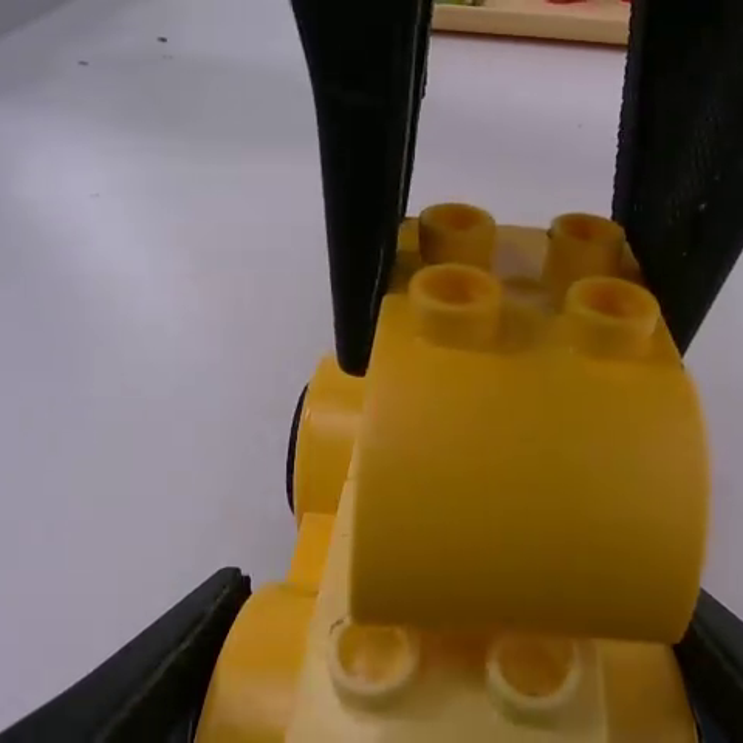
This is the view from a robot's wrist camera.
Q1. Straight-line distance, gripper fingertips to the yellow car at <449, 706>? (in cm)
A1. 3.5 cm

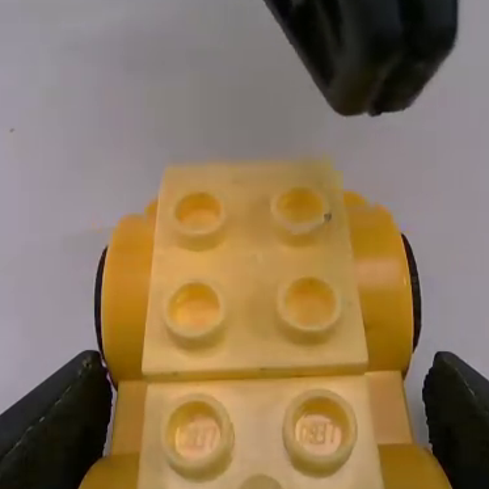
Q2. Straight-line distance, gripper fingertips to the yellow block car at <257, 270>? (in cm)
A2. 2.5 cm

